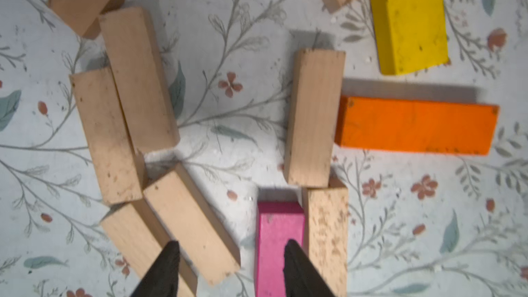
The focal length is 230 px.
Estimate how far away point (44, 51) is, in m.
0.139
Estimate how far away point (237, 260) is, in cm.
15.1
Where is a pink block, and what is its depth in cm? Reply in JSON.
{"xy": [281, 219], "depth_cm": 14.3}
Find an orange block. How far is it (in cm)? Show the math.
Position in the image: (378, 123)
Opposite edges: (337, 121), (493, 131)
Apparent size = sqrt((493 - 337)^2 + (131 - 121)^2) = 156 px
Physical size: about 8.9 cm
Distance = focal length * physical size / apparent size = 230 * 8.9 / 156 = 13.1 cm
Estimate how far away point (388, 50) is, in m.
0.128
